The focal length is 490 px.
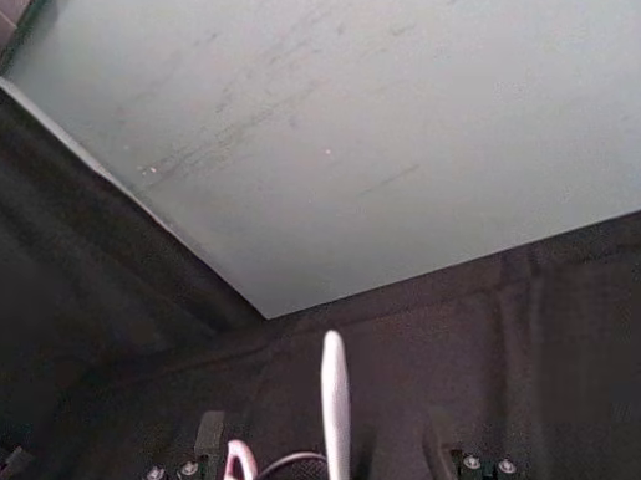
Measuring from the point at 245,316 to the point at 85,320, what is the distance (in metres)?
0.328

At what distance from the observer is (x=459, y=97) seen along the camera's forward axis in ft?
2.152

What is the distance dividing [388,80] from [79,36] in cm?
48.2

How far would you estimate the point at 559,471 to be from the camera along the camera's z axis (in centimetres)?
28.1

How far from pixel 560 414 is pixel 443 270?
172 mm

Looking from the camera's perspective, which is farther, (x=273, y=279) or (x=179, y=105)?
(x=273, y=279)

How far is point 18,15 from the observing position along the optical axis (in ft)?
2.271

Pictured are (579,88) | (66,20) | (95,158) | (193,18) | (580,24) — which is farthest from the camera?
(95,158)

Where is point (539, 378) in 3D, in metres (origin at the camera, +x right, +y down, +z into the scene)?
(0.142, 0.091, 0.325)

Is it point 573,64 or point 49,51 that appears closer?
point 573,64

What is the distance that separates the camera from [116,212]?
0.923 meters

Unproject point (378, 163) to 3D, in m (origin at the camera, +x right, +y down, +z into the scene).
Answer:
(0.089, -0.117, 0.759)

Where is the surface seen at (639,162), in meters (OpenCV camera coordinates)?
(0.413, -0.101, 0.657)

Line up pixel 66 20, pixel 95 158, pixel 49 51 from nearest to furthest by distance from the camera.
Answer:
1. pixel 66 20
2. pixel 49 51
3. pixel 95 158

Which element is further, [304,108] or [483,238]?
[483,238]

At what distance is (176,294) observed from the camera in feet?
3.302

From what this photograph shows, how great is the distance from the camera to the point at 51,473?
2.279 ft

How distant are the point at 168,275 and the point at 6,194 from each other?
1.080ft

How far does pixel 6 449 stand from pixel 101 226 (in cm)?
42.9

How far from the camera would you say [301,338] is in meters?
0.520

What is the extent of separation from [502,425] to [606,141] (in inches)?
18.92

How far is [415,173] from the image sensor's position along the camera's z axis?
755 mm

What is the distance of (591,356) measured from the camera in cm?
31.4
